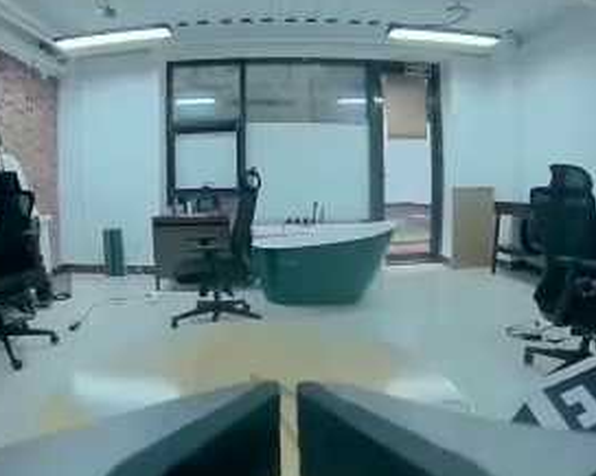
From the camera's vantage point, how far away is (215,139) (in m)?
5.353

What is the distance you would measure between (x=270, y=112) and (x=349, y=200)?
1989 millimetres

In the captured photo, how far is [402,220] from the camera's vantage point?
570.4 cm

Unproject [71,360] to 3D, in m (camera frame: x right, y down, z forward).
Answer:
(-1.857, 1.045, 2.377)

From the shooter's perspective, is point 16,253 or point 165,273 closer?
point 16,253

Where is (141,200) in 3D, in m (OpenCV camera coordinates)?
(-2.560, -0.589, 5.115)

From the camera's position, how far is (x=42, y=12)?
321.9 centimetres

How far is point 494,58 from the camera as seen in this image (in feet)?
16.056

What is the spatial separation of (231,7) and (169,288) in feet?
13.357

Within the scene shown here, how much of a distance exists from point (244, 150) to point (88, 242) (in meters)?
3.095

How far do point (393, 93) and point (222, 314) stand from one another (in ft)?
15.040

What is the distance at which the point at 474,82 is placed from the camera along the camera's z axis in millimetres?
5044

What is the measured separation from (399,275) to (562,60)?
410.0 cm

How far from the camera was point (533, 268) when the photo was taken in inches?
191.67

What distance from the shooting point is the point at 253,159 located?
5.386m

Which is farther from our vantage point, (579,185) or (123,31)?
(123,31)

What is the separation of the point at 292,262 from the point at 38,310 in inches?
121.13

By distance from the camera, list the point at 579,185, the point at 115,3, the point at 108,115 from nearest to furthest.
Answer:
the point at 579,185, the point at 115,3, the point at 108,115

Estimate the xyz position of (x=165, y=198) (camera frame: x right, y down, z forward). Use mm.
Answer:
(-2199, -641, 5272)

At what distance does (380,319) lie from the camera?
3400 mm

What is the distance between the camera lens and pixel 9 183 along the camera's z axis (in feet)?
8.108

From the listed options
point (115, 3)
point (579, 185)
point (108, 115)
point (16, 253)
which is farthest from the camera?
point (108, 115)
